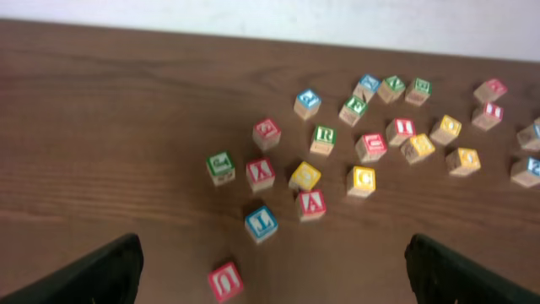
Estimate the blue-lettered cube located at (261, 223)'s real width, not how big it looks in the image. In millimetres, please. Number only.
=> 35
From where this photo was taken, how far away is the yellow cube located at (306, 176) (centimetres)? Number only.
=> 36.3
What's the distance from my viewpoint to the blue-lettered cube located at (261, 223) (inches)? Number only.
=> 12.9
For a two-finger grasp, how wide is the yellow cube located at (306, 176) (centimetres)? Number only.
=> 3.1
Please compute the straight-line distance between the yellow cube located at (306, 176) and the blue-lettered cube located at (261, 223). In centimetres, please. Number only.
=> 8.6
